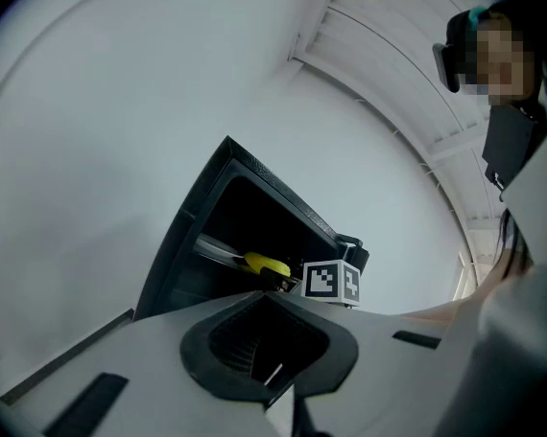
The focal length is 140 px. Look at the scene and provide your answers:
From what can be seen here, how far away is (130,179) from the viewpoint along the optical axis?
1.257ft

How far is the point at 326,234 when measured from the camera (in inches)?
12.23

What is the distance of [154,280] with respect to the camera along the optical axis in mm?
130

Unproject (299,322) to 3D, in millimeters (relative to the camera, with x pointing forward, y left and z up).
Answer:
(69, -15, -57)

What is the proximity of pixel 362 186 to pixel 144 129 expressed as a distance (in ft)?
4.743

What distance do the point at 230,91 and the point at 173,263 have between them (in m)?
0.976

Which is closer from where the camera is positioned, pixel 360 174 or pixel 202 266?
pixel 202 266

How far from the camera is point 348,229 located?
107.2cm

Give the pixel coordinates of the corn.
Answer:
(264, 264)

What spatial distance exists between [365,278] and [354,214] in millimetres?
560

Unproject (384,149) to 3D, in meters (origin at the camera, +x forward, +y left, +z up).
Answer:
(1.276, -1.202, 0.742)

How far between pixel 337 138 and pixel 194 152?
113.9cm

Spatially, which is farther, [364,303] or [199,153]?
[364,303]

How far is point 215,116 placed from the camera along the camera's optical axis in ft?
2.255

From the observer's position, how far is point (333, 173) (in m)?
1.078

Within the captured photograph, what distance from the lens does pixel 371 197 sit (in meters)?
1.158

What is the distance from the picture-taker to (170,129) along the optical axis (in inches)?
17.91

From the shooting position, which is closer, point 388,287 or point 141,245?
point 141,245
